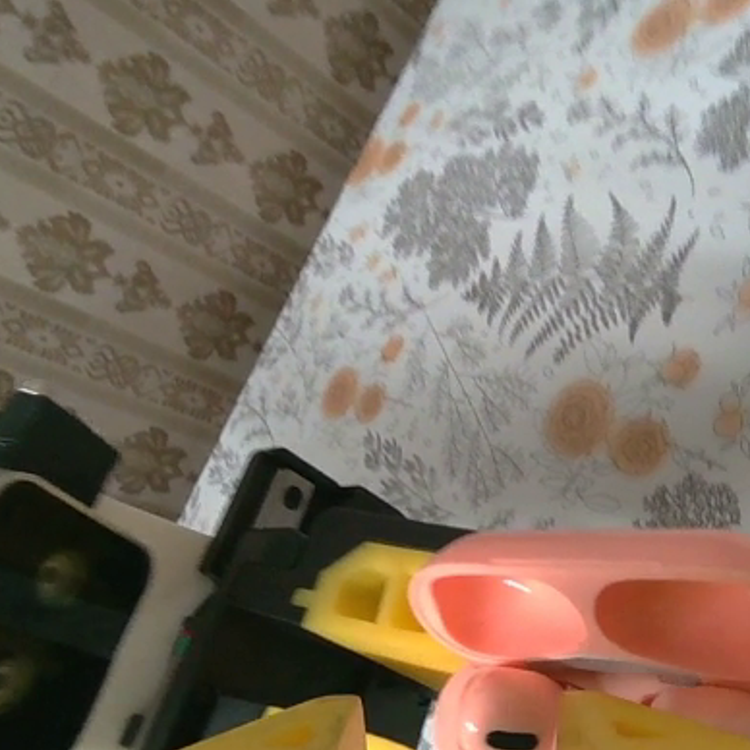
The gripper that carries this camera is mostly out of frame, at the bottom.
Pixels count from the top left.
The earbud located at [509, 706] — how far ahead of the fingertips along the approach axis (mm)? 13
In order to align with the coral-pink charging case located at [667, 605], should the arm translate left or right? right
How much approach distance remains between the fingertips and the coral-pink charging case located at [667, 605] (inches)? 0.6
